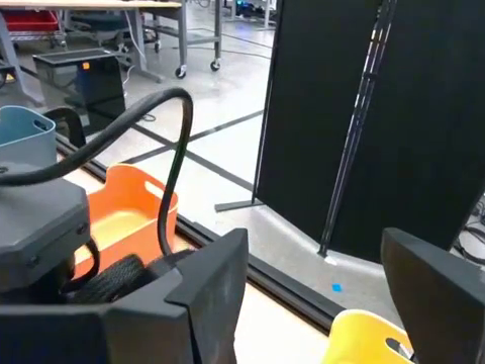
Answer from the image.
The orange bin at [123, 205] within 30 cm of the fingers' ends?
No.
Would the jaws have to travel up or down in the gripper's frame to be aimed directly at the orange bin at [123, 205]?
Down.
